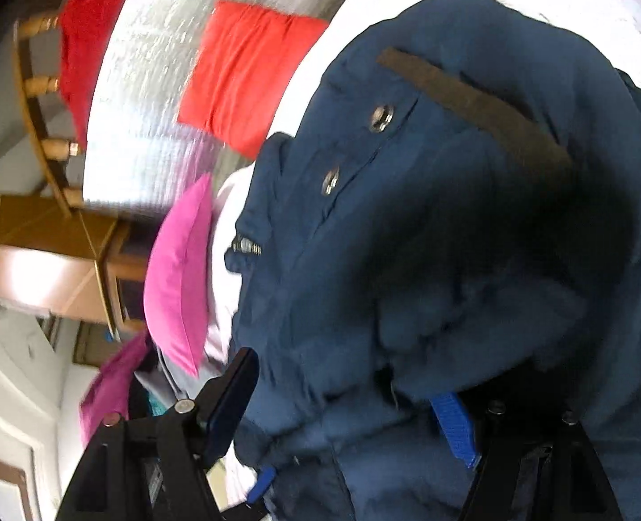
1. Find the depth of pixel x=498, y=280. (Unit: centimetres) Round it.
That's 7cm.
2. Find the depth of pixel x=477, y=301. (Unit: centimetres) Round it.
That's 7cm.
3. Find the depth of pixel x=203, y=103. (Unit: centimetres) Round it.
That's 62cm.
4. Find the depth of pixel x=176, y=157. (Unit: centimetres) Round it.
That's 79cm.
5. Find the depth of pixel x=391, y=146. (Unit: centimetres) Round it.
That's 10cm.
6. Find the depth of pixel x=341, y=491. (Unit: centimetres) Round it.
That's 14cm.
